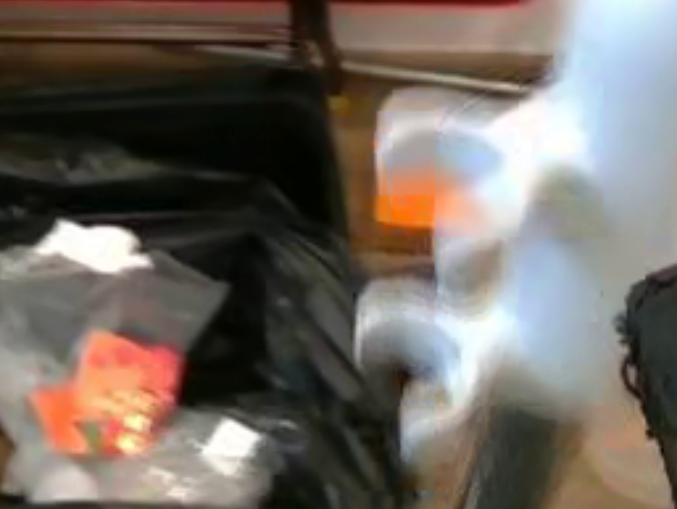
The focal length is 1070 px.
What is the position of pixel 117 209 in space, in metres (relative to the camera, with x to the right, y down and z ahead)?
(-0.171, -0.034, 0.818)

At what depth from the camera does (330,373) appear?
0.729m

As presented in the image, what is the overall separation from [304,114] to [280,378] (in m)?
0.204

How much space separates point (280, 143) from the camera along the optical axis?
0.843 m

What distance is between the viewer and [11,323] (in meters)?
0.810

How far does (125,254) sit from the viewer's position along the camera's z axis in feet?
2.553

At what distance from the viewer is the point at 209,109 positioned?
0.825 m

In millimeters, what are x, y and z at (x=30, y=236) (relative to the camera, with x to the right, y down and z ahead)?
(-240, -13, 817)

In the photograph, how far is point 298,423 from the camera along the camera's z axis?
73.6cm

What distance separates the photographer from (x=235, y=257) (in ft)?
2.590

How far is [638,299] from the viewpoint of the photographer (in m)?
0.100

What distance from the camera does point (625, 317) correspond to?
0.337ft

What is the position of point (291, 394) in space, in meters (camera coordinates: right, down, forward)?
(-0.035, 0.094, 0.757)
